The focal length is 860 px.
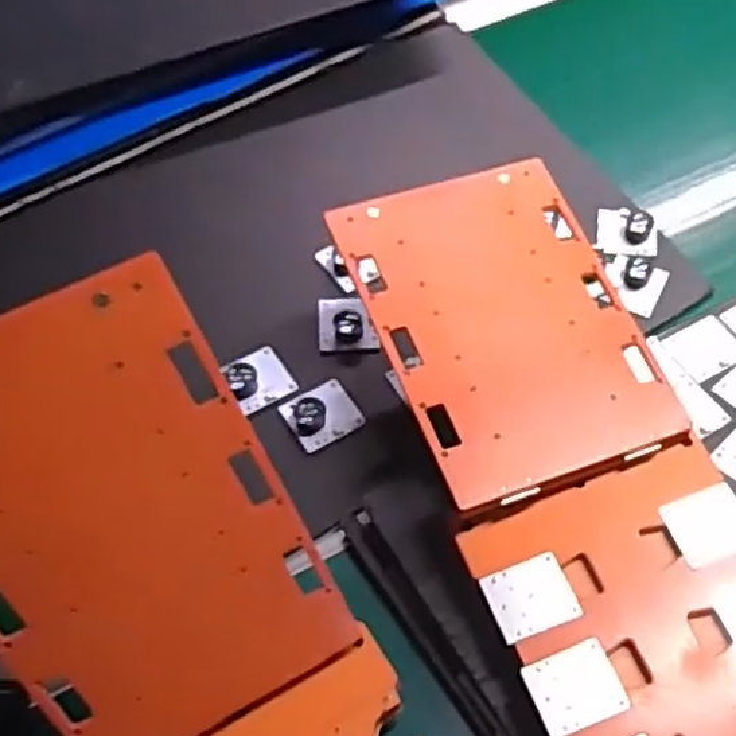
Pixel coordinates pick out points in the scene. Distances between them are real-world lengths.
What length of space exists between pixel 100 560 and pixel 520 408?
0.253 metres

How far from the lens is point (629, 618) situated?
462 millimetres

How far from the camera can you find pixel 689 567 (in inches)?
18.74

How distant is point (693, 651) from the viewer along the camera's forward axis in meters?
0.445

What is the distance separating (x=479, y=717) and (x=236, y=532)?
18.0 centimetres

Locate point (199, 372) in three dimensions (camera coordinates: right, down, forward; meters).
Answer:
(-0.080, 0.006, 0.453)

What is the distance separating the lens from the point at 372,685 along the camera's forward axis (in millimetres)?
483

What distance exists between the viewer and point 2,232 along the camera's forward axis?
764 millimetres

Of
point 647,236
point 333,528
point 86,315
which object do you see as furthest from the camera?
point 647,236

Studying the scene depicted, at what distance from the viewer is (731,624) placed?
0.450 meters

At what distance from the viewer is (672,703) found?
1.407 feet

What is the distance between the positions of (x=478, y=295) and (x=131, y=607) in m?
0.284

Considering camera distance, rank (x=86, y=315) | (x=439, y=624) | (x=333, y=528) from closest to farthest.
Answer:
(x=86, y=315) → (x=439, y=624) → (x=333, y=528)

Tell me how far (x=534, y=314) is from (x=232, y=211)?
339 millimetres

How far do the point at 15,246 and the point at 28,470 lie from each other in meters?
0.378

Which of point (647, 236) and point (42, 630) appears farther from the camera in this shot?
point (647, 236)

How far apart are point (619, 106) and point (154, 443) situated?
0.815m

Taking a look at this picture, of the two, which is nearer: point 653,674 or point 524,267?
point 653,674

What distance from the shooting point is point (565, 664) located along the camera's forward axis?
451 millimetres

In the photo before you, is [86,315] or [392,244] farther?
[392,244]

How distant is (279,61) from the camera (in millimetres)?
818

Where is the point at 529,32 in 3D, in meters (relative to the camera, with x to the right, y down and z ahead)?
(0.178, -0.342, 0.994)

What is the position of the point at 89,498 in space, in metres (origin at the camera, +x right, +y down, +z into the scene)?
(-0.134, 0.067, 0.444)
